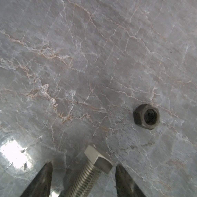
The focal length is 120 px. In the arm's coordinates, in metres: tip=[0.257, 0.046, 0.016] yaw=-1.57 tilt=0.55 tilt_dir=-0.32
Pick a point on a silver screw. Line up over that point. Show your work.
Silver screw: at (86, 180)
Where the gripper would land: (81, 168)
Gap right in the image ≈ 0.003 m
Gap up in the image ≈ -0.007 m
Image right, in the arm's axes = (cos(yaw), sin(yaw)) = (cos(-1.57), sin(-1.57)) = (0.001, -1.000)
Image up, in the arm's axes = (-sin(yaw), cos(yaw)) = (1.000, 0.001)
Move = gap right * image right + gap up * image up = 0.003 * (0.001, -1.000) + (-0.007) * (1.000, 0.001) = (-0.007, -0.003) m
Target = tip + move = (0.257, 0.046) + (-0.007, -0.003) = (0.250, 0.043) m
Distance to move = sqrt((-0.007)^2 + (-0.003)^2) = 0.008 m
Lined up already (within 0.02 m)? 0.008 < 0.02, so yes
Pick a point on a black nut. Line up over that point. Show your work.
Black nut: at (146, 116)
Where the gripper would land: (81, 168)
Gap right in the image ≈ 0.066 m
Gap up in the image ≈ 0.039 m
Image right, in the arm's axes = (cos(yaw), sin(yaw)) = (cos(-1.57), sin(-1.57)) = (0.001, -1.000)
Image up, in the arm's axes = (-sin(yaw), cos(yaw)) = (1.000, 0.001)
Move = gap right * image right + gap up * image up = 0.066 * (0.001, -1.000) + 0.039 * (1.000, 0.001) = (0.039, -0.066) m
Target = tip + move = (0.257, 0.046) + (0.039, -0.066) = (0.296, -0.020) m
Distance to move = sqrt(0.039^2 + (-0.066)^2) = 0.077 m
Lined up already (within 0.02 m)? 0.077 >= 0.02, so no
